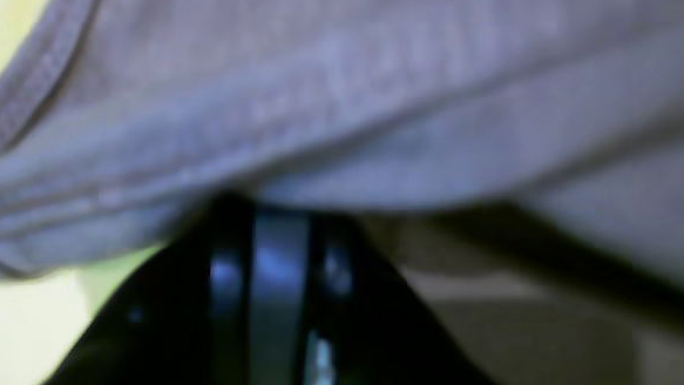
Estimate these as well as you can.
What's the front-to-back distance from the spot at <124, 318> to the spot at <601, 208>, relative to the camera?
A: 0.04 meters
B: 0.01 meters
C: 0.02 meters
A
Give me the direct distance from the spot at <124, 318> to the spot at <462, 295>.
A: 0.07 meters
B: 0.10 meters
A
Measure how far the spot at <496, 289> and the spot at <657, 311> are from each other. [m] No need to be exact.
0.03 meters
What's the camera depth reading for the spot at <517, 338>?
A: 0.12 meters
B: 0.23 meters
A
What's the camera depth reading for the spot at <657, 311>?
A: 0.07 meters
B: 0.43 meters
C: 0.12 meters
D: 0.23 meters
C
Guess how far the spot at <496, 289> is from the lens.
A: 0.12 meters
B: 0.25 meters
A
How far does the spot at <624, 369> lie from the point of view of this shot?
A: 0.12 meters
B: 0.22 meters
A
